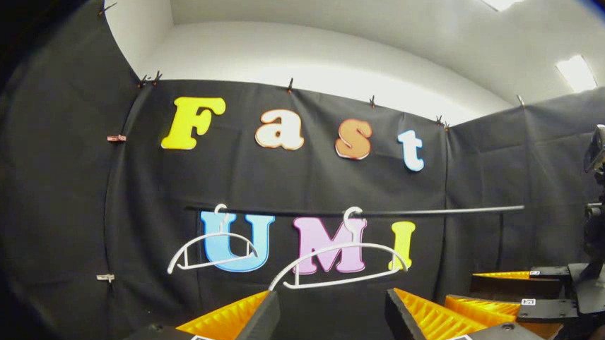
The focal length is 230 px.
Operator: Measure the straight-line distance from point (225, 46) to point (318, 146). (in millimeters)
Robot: 1279
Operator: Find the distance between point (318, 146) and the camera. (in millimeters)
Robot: 1112
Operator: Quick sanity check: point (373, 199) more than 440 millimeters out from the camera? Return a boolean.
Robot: True
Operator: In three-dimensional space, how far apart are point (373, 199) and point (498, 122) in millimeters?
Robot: 915
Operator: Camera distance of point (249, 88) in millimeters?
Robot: 1136
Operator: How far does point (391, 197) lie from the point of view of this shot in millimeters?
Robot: 1107
